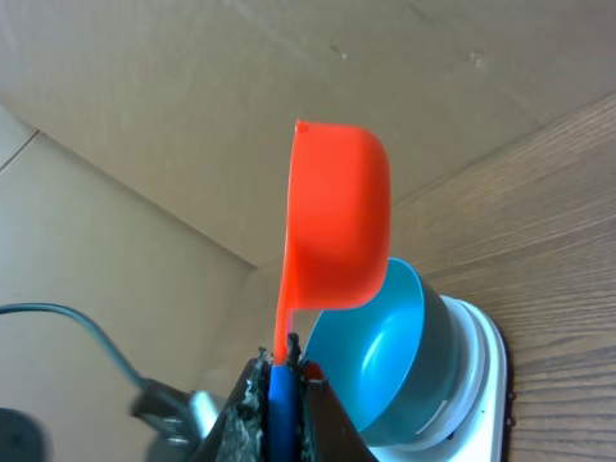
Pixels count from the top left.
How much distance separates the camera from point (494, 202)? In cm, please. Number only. 47.3
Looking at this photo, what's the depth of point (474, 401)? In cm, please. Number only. 32.8
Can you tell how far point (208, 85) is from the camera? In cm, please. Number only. 58.8
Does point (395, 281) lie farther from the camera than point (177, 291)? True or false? false
